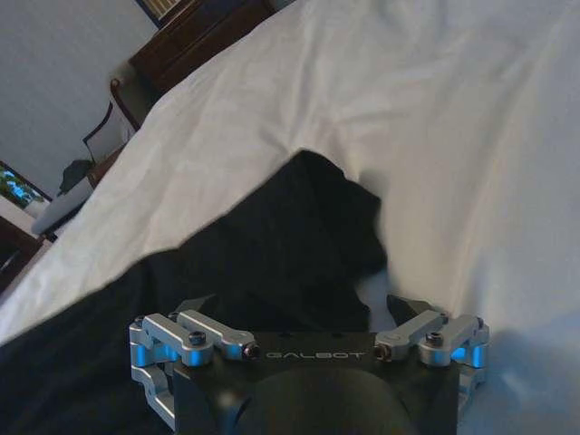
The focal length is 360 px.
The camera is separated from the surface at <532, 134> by 8.2 inches.
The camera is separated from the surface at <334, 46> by 20.0 inches.
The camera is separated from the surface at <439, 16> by 15.3 inches.
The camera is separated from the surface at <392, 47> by 15.9 inches.
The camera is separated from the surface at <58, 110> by 135.4 inches.
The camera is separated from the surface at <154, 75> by 111.6 inches.
